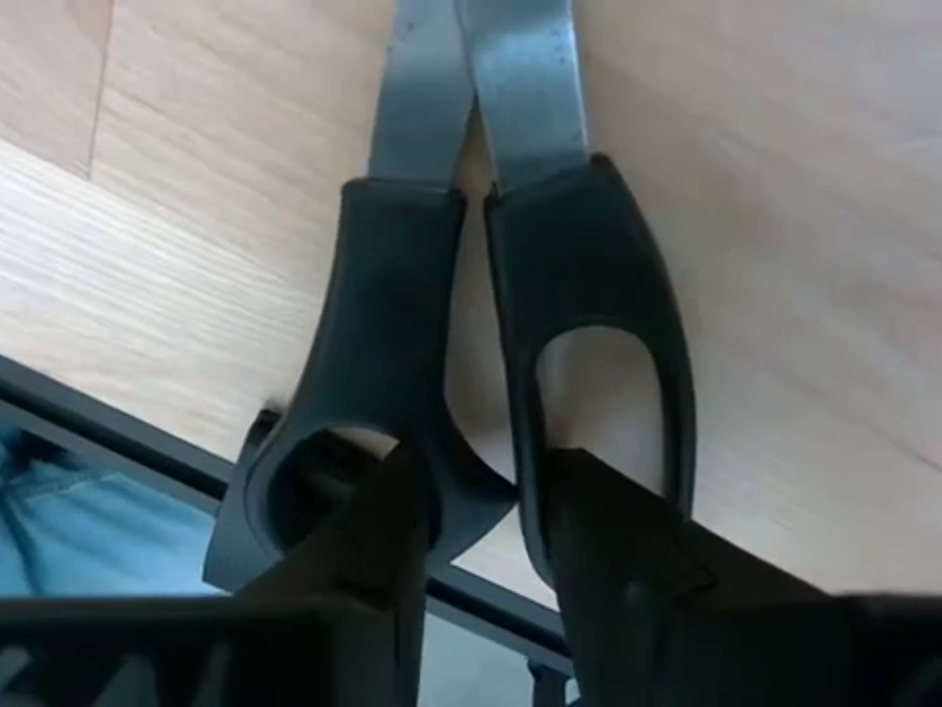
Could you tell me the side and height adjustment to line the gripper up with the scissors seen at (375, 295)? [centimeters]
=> left by 1.6, up by 3.6
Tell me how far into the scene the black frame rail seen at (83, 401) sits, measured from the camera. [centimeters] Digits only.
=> 9.6
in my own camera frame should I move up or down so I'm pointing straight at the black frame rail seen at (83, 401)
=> up
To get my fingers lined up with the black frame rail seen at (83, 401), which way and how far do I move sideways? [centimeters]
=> left by 6.1
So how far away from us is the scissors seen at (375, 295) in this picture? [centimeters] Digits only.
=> 7.5
